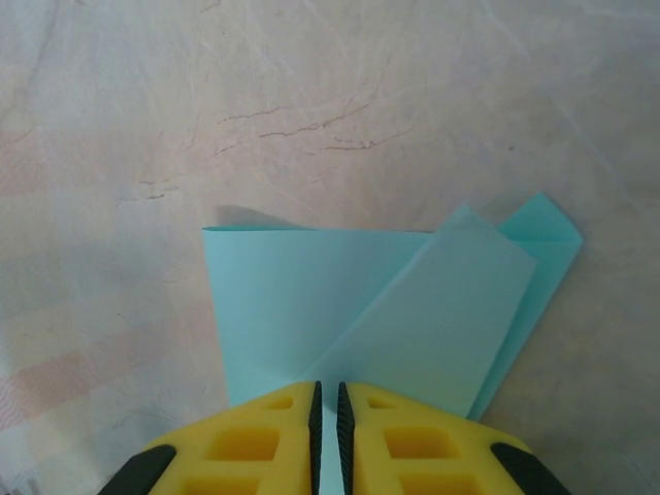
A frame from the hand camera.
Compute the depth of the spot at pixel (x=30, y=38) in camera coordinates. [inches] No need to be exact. 6 in.
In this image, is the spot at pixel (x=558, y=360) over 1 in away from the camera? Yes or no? yes
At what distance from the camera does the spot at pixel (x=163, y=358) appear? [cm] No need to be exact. Its depth is about 14 cm.
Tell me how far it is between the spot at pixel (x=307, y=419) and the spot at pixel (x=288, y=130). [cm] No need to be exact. Roughly 6 cm in a straight line.
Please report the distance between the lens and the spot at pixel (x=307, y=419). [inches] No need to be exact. That's 3 in.
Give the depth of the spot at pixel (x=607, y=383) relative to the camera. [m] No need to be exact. I'd estimate 0.06 m.
